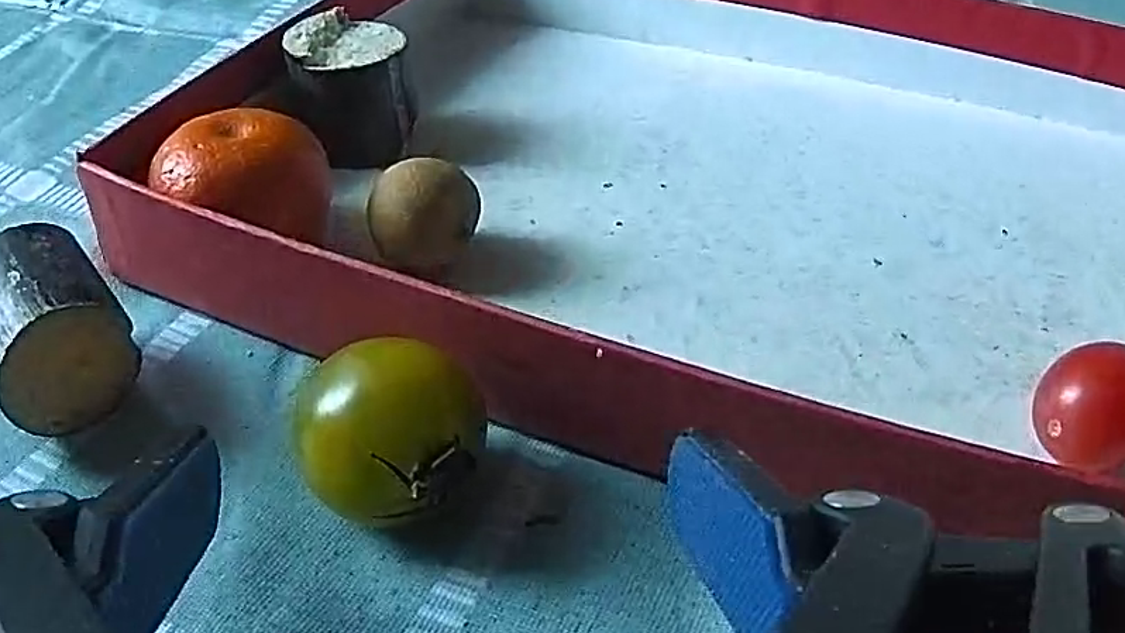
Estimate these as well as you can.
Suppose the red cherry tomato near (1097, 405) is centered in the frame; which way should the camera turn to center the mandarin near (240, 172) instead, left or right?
left
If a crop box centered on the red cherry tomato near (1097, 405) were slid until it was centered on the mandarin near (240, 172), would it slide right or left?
left
